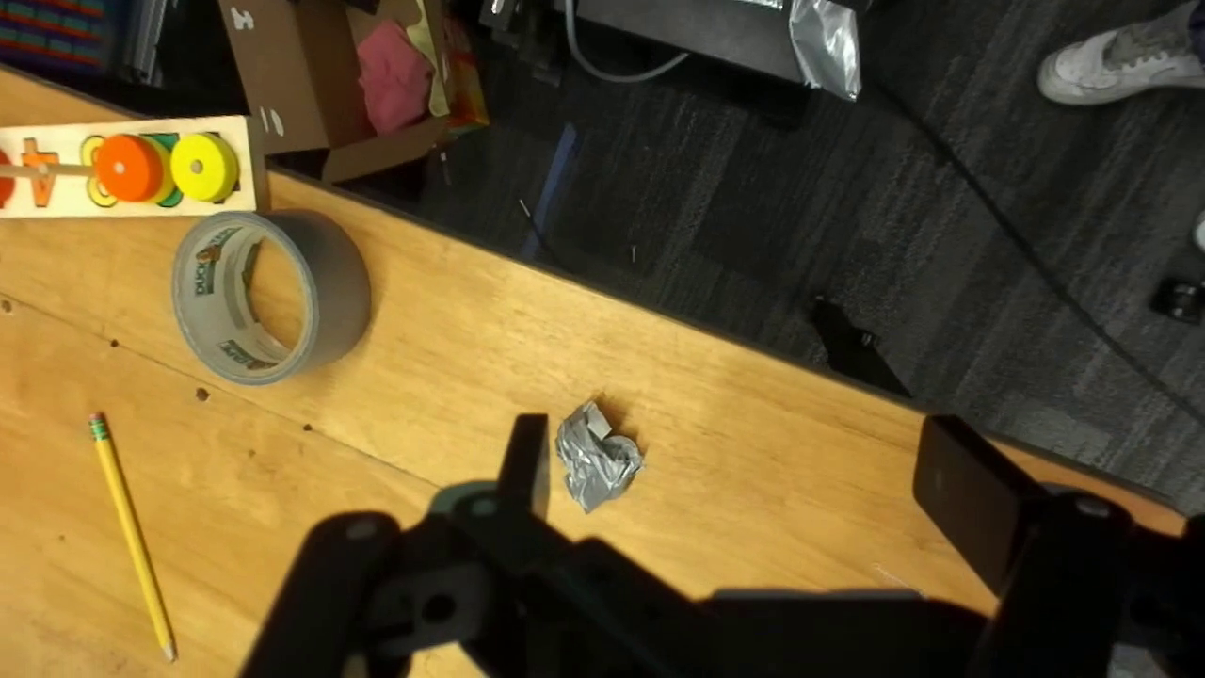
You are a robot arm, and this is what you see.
distance camera the crumpled silver scrap @ x=597, y=460
Use m.
0.361 metres

Does the crumpled silver scrap @ x=597, y=460 fit in 0.08 metres of space side to side?
yep

